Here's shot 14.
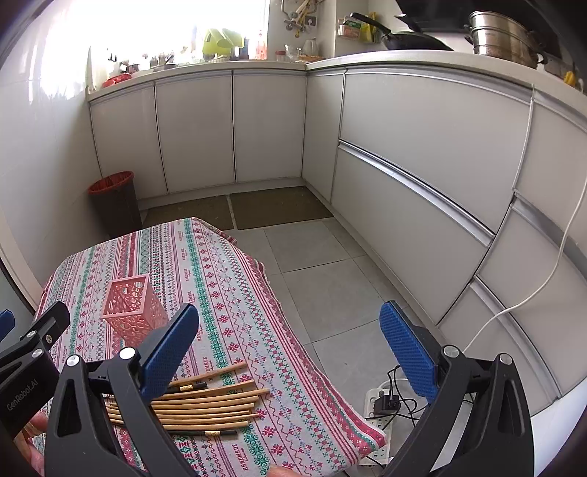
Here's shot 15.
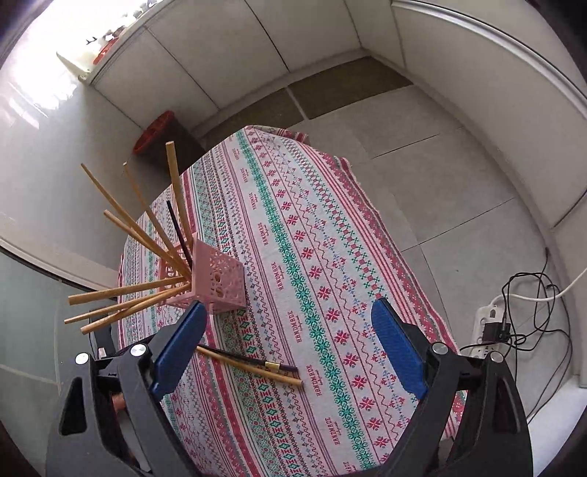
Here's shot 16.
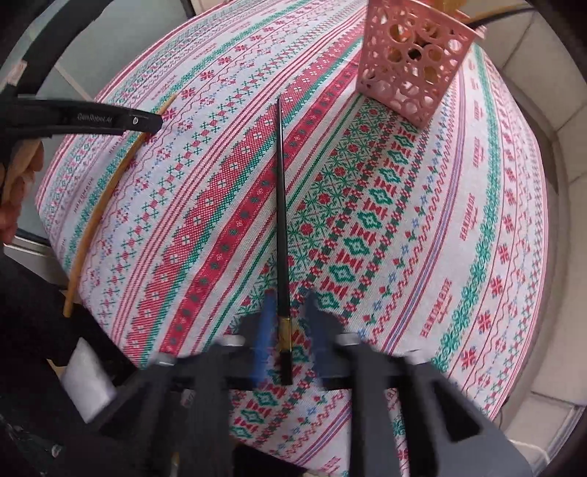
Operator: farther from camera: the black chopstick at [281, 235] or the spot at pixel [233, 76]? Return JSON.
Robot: {"answer": "spot at pixel [233, 76]"}
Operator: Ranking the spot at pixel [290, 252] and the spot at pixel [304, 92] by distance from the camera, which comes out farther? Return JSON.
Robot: {"answer": "spot at pixel [304, 92]"}
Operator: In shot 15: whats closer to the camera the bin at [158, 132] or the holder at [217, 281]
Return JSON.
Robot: {"answer": "holder"}
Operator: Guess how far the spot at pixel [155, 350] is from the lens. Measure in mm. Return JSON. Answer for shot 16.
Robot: {"answer_mm": 118}
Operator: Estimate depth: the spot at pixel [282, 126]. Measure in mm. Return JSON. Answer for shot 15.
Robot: {"answer_mm": 851}
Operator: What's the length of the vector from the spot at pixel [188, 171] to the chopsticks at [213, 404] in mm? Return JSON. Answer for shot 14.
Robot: {"answer_mm": 1161}
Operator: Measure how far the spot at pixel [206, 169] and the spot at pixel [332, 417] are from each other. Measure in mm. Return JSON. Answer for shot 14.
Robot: {"answer_mm": 1230}
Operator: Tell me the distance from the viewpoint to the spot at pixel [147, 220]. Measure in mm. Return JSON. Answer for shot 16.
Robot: {"answer_mm": 135}
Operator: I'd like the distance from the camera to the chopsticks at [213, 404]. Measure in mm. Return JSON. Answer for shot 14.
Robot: {"answer_mm": 241}
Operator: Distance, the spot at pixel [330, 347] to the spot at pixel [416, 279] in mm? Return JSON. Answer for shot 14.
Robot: {"answer_mm": 333}
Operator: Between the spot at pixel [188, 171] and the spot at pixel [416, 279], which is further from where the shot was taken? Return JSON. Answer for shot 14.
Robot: {"answer": "spot at pixel [188, 171]"}
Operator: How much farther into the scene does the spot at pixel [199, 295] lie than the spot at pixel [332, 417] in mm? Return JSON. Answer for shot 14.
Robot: {"answer_mm": 166}
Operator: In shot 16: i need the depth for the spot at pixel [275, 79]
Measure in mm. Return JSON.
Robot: {"answer_mm": 156}
